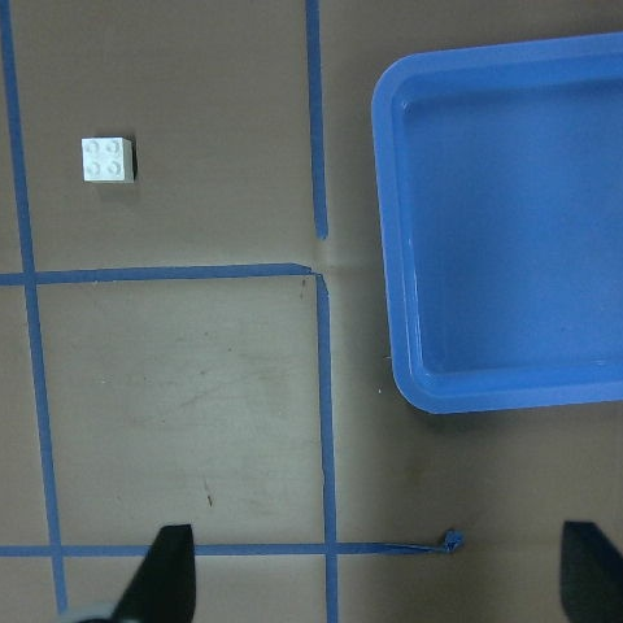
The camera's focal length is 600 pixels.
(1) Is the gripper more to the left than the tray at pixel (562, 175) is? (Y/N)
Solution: Y
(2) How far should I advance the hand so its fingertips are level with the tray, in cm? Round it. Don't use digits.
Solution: Thirty-two centimetres
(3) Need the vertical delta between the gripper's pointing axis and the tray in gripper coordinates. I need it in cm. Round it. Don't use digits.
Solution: Thirteen centimetres up
